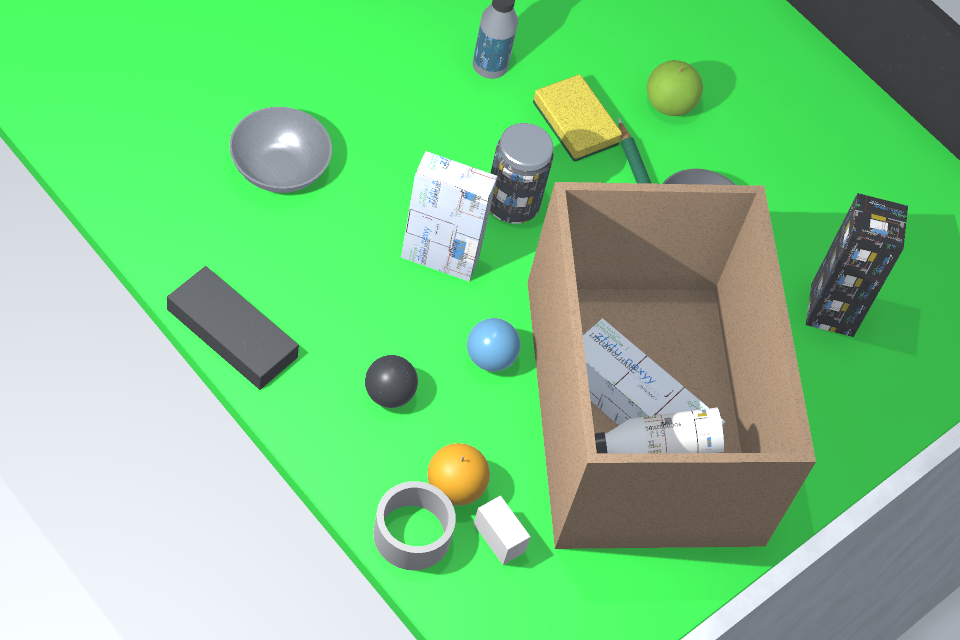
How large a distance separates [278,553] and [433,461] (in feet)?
2.725

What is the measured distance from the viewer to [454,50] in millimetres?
2645

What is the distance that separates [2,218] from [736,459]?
5.394 ft

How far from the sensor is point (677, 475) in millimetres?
2111

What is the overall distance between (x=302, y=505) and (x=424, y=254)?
763 mm

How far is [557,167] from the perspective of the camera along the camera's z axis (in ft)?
8.396

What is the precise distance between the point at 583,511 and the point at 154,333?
48.26 inches

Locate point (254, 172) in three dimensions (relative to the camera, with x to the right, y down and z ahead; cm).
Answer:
(-29.6, -19.4, 248.3)

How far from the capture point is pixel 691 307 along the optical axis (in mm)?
2462

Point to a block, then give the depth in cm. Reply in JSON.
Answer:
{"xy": [501, 530], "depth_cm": 220.9}

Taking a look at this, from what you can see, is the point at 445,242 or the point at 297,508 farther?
the point at 297,508

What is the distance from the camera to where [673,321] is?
96.31 inches

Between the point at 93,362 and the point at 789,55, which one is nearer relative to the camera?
the point at 789,55

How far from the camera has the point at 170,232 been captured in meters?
2.422

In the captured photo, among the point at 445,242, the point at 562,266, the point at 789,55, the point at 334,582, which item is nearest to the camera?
the point at 562,266

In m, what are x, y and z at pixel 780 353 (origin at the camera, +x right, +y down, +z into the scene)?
(0.350, 0.039, 2.201)

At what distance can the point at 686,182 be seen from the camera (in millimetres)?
2558

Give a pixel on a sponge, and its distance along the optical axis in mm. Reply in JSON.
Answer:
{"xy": [577, 117], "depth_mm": 2576}

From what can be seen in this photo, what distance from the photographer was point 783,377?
7.182 feet
